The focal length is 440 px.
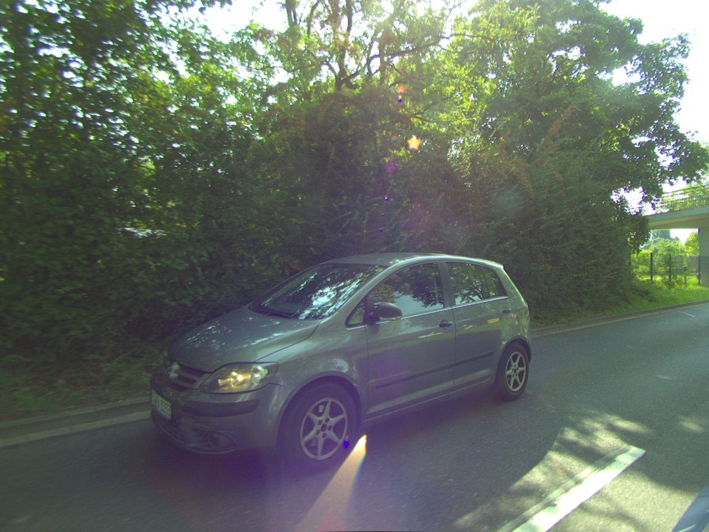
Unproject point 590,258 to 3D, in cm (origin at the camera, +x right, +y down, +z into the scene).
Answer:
(641, -20, 1163)

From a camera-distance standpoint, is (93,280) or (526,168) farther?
(526,168)

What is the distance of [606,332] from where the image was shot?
917 cm

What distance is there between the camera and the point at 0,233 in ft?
14.5

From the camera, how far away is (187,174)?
214 inches

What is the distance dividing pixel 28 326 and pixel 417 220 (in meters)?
5.56

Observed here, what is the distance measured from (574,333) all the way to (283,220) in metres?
6.42

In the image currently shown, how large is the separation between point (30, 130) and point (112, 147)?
73 centimetres

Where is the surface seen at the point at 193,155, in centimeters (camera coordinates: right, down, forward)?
(-208, -137, 578)

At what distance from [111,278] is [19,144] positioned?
1.61 metres

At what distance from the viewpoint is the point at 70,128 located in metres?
5.42

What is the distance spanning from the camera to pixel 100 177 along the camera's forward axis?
4958 mm

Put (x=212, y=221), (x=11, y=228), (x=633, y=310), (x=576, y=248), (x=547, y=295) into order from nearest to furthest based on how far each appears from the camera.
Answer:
(x=11, y=228)
(x=212, y=221)
(x=547, y=295)
(x=576, y=248)
(x=633, y=310)

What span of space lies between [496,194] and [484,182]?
943 millimetres

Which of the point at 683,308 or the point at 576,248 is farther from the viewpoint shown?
the point at 683,308

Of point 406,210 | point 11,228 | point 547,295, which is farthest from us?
point 547,295

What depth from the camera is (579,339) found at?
27.4 feet

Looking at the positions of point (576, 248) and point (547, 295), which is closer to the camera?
point (547, 295)

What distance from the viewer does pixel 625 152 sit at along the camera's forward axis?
14648 mm

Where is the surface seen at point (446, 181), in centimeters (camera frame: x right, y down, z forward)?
(184, -161, 863)

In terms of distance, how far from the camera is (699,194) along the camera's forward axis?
31.5m

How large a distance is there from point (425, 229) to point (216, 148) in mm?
3632

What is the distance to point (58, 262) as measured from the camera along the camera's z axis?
15.4 feet
